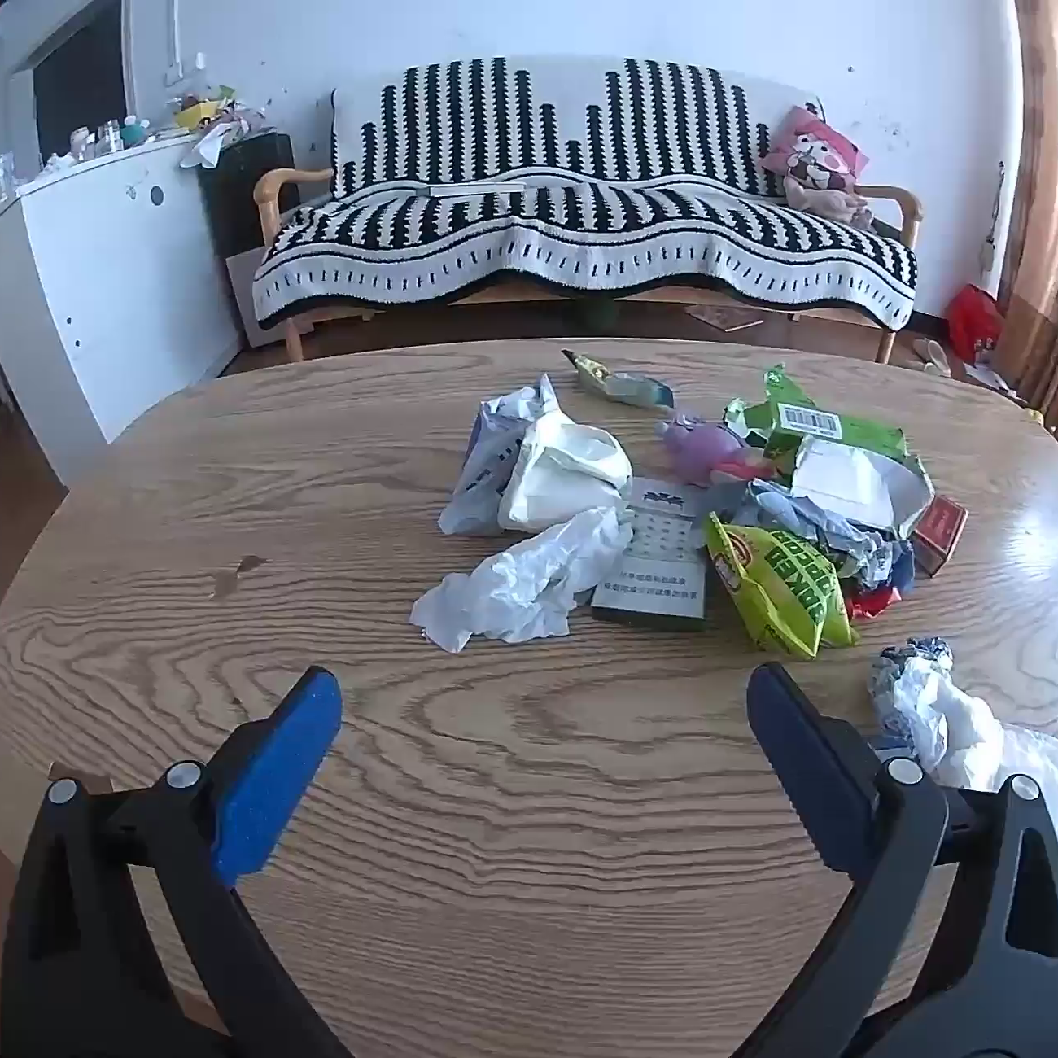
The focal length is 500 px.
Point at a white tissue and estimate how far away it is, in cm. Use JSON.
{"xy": [516, 596], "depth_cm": 21.7}
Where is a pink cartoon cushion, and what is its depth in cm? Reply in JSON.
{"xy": [810, 152], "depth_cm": 100.9}
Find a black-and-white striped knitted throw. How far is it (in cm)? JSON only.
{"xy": [674, 192], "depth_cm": 99.7}
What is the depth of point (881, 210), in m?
0.990
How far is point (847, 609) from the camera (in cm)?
22.9
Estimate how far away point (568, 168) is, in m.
1.185
